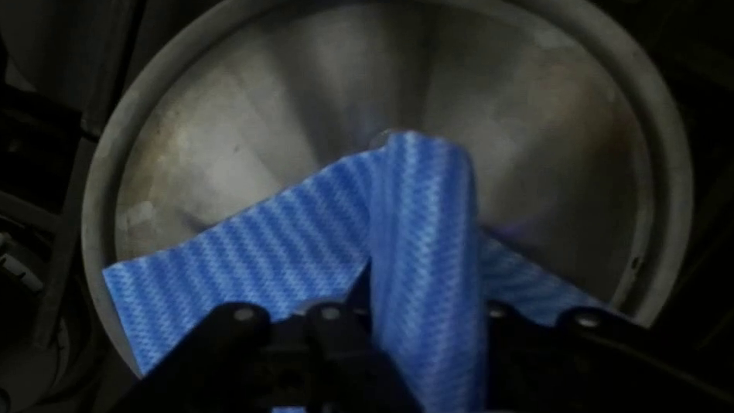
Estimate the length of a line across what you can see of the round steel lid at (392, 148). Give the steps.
Actual size ≈ 18.5 cm
Endpoints: (89, 176), (682, 122)
Size in pixels = √((682 − 89)² + (176 − 122)²) = 595 px
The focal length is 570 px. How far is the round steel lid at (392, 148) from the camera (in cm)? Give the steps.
Depth = focal length × actual size / size in pixels = 570 × 18.5 / 595 = 17.7 cm
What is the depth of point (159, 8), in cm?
21.4
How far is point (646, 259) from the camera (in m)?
0.18
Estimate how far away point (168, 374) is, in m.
0.10
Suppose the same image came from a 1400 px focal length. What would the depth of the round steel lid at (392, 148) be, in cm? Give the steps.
Depth = focal length × actual size / size in pixels = 1400 × 18.5 / 595 = 43.5 cm
